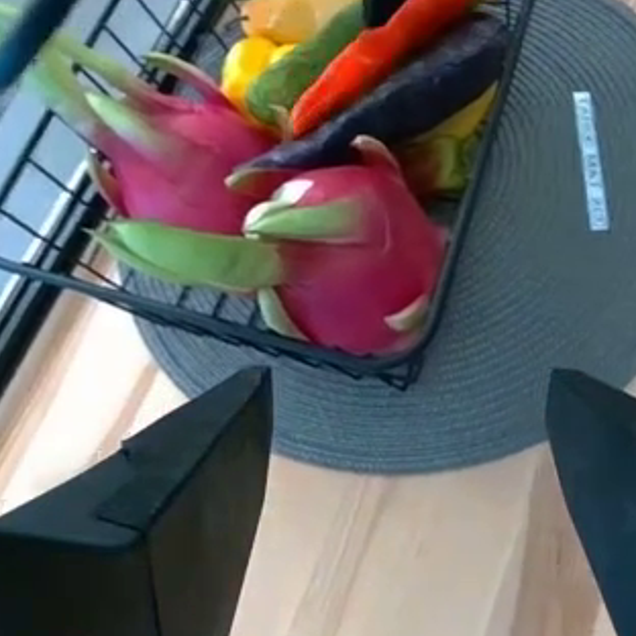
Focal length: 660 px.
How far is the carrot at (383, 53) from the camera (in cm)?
32.3
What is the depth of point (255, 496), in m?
0.10
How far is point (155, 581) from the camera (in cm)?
6.1
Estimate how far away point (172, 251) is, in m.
0.21
